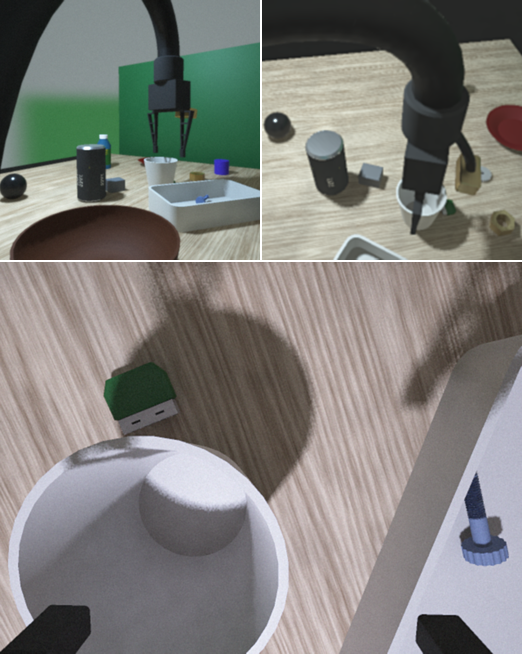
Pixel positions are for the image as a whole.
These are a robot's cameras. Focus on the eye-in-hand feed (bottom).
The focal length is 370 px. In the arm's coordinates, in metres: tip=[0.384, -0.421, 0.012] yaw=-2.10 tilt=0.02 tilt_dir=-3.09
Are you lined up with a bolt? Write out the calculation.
Bolt: pixel (481, 539)
Spot straight below the gripper: (256, 539)
Offset right in the image ≈ 0.107 m
Offset up in the image ≈ -0.006 m
Image right, in the arm's axes = (cos(yaw), sin(yaw)) = (cos(-2.10), sin(-2.10)) = (-0.505, -0.863)
Image up, in the arm's axes = (-sin(yaw), cos(yaw)) = (0.863, -0.505)
Move = offset right * image right + offset up * image up = 0.107 * (-0.505, -0.863) + (-0.006) * (0.863, -0.505) = (-0.059, -0.089) m
Goal = tip + move = (0.384, -0.421) + (-0.059, -0.089) = (0.325, -0.510) m
Length of the move = sqrt((-0.059)^2 + (-0.089)^2) = 0.107 m
Lined up (within 0.02 m)? 0.107 >= 0.02, so no
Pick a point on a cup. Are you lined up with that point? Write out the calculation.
Cup: pixel (152, 549)
Spot straight below the gripper: (256, 539)
Offset right in the image ≈ -0.050 m
Offset up in the image ≈ -0.017 m
Image right, in the arm's axes = (cos(yaw), sin(yaw)) = (cos(-2.10), sin(-2.10)) = (-0.505, -0.863)
Image up, in the arm's axes = (-sin(yaw), cos(yaw)) = (0.863, -0.505)
Move = offset right * image right + offset up * image up = -0.050 * (-0.505, -0.863) + (-0.017) * (0.863, -0.505) = (0.011, 0.052) m
Goal = tip + move = (0.384, -0.421) + (0.011, 0.052) = (0.395, -0.369) m
Length of the move = sqrt(0.011^2 + 0.052^2) = 0.053 m
Lined up (within 0.02 m)? 0.053 >= 0.02, so no
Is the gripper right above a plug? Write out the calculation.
Plug: pixel (140, 397)
Spot straight below the gripper: (256, 539)
Offset right in the image ≈ -0.054 m
Offset up in the image ≈ 0.057 m
Image right, in the arm's axes = (cos(yaw), sin(yaw)) = (cos(-2.10), sin(-2.10)) = (-0.505, -0.863)
Image up, in the arm's axes = (-sin(yaw), cos(yaw)) = (0.863, -0.505)
Move = offset right * image right + offset up * image up = -0.054 * (-0.505, -0.863) + 0.057 * (0.863, -0.505) = (0.076, 0.018) m
Goal = tip + move = (0.384, -0.421) + (0.076, 0.018) = (0.460, -0.403) m
Length of the move = sqrt(0.076^2 + 0.018^2) = 0.078 m
Lined up (within 0.02 m)? 0.078 >= 0.02, so no
